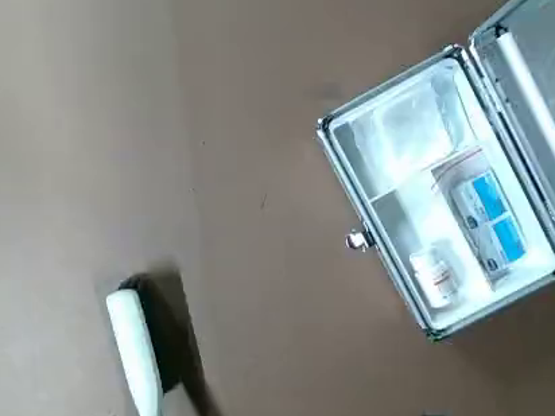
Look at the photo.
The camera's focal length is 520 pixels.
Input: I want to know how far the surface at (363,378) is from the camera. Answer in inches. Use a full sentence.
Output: The range from the camera to the surface at (363,378) is 24.7 in.
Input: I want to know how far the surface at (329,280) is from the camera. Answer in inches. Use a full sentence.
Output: The range from the camera to the surface at (329,280) is 24.6 in.
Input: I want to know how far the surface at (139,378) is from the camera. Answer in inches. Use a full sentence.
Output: The range from the camera to the surface at (139,378) is 23.7 in.
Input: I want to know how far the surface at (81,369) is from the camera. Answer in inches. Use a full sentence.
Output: The range from the camera to the surface at (81,369) is 25.9 in.
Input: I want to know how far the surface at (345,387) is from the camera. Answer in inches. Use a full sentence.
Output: The range from the camera to the surface at (345,387) is 24.8 in.
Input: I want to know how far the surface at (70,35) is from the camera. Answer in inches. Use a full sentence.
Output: The range from the camera to the surface at (70,35) is 25.2 in.
